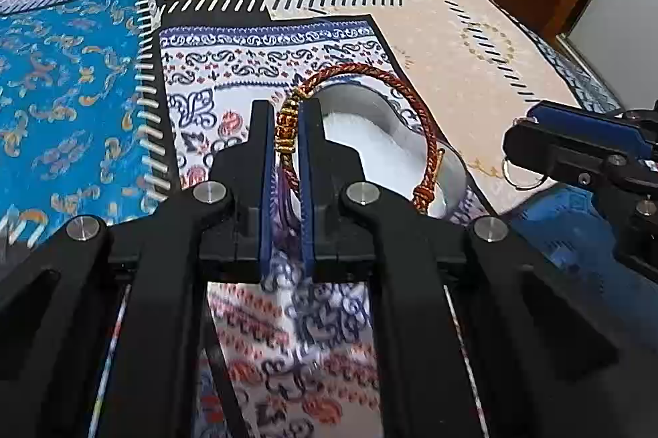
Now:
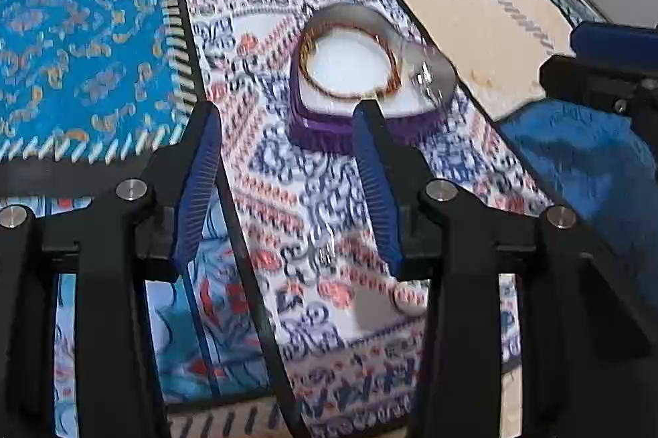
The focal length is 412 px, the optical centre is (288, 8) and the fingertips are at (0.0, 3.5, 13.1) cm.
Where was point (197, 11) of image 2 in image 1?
[175, 79]
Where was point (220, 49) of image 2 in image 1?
[199, 127]
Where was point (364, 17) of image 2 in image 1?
[365, 100]
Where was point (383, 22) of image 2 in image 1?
[385, 106]
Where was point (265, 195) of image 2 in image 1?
[246, 304]
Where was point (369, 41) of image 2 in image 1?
[369, 126]
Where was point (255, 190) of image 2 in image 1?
[234, 297]
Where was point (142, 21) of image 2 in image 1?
[113, 83]
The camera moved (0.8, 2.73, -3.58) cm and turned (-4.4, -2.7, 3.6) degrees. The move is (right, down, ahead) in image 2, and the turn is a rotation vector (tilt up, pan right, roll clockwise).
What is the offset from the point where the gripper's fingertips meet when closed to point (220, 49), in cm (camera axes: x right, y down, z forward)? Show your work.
Same point in image 1: (199, 127)
Lens distortion: too large to triangulate
Depth ≈ 27.4 cm
Right of the camera = (x − centre x) × depth ÷ focal length = (220 − 288) × 27.4 ÷ 412 = -4.5 cm
Down from the camera = (y − centre y) × depth ÷ focal length = (49 − 8) × 27.4 ÷ 412 = 2.7 cm
From the fingertips = (right, down, depth) − fingertips = (-4.5, 2.7, 27.4) − (0.0, 3.5, 13.1) = (-4.5, -0.8, 14.3) cm
Is that point where the fingertips would close? no
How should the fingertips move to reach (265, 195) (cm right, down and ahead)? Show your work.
Same point in image 1: (246, 304)
Lens distortion: too large to triangulate
Depth ≈ 20.1 cm
Right of the camera ≈ -1.2 cm
Down from the camera ≈ 9.9 cm
From the fingertips = (right, down, depth) − fingertips = (-1.2, 9.9, 20.1) − (0.0, 3.5, 13.1) = (-1.2, 6.4, 7.0) cm
Is that point where the fingertips would close? no
